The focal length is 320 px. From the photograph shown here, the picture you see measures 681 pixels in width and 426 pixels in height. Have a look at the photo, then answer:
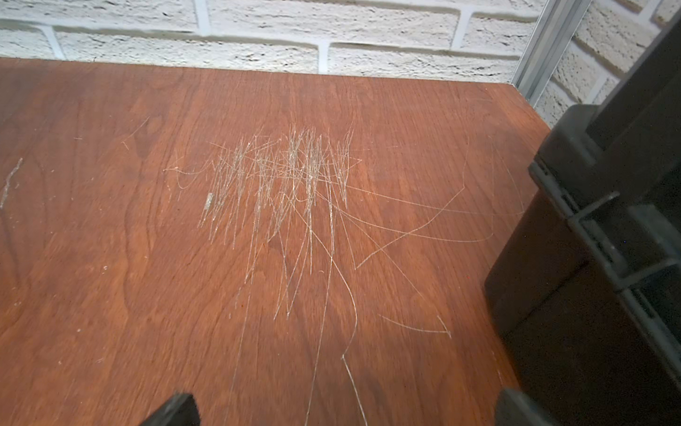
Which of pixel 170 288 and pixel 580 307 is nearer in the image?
pixel 580 307

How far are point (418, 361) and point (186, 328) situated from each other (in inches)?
5.15

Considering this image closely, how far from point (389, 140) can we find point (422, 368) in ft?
0.663

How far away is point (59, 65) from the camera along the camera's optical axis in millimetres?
343

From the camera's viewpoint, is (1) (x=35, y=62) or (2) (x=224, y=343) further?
(1) (x=35, y=62)

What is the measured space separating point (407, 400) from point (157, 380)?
0.419 feet

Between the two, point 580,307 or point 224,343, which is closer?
point 580,307

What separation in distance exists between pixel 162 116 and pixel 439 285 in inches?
11.02

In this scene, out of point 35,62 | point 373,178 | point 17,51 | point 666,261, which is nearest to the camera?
point 666,261

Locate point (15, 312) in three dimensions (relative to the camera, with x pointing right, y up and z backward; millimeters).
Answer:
(-178, -52, -177)

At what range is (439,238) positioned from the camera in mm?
233

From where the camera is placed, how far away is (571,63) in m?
0.375

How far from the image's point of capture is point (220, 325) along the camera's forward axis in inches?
7.06

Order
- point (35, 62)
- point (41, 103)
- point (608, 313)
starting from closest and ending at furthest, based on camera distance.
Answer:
point (608, 313)
point (41, 103)
point (35, 62)

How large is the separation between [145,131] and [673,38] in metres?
0.332

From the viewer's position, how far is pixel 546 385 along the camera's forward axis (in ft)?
0.492

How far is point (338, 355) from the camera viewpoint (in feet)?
0.566

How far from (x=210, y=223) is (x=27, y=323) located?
0.349ft

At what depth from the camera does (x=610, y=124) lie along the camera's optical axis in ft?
0.373

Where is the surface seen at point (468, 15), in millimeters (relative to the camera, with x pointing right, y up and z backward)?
(160, 228, -403)

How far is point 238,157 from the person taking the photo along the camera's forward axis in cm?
27.4

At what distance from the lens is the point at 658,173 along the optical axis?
3.67 inches

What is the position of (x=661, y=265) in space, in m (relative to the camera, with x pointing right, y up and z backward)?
(0.096, -0.015, -0.090)
